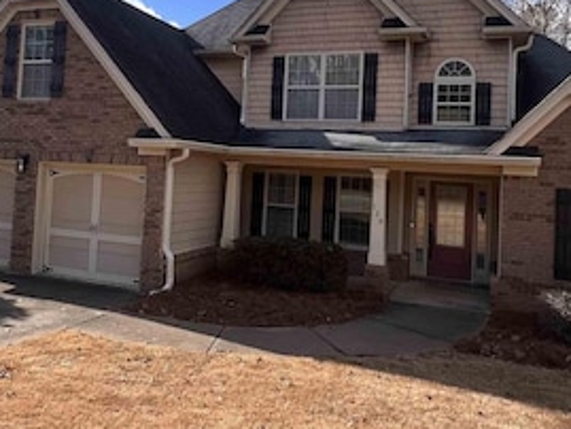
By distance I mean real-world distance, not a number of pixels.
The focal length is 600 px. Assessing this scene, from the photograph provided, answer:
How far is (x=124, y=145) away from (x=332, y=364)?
5959mm

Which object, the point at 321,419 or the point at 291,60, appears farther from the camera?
the point at 291,60

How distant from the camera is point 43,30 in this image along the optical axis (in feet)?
39.5

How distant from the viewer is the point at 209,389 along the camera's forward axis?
679 cm

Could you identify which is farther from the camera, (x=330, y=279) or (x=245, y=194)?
(x=245, y=194)

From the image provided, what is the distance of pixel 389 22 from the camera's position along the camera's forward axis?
12598mm

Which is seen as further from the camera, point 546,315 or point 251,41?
point 251,41

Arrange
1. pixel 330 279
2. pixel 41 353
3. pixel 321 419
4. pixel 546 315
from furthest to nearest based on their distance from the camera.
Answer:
1. pixel 330 279
2. pixel 546 315
3. pixel 41 353
4. pixel 321 419

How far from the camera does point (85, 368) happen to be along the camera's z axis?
721 centimetres

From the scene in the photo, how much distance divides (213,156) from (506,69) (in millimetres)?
6496

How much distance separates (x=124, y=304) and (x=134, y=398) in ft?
14.1

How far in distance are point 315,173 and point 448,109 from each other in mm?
3296

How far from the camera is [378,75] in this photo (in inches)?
512

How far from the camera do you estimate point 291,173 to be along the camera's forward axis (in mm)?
14041

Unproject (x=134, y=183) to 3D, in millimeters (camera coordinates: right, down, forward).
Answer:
(-3006, -665, 11891)

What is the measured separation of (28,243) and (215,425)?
8086 mm

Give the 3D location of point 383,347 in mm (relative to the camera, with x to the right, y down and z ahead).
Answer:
(1396, 1843, 8914)

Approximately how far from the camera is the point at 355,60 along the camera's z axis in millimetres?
13176

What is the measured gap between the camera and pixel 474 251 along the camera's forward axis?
13453 mm

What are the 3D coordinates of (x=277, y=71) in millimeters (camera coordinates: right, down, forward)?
(-197, -3386, 13652)

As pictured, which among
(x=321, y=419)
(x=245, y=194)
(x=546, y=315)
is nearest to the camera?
(x=321, y=419)

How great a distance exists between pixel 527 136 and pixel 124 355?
768 centimetres

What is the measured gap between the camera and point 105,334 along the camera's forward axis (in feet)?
28.6
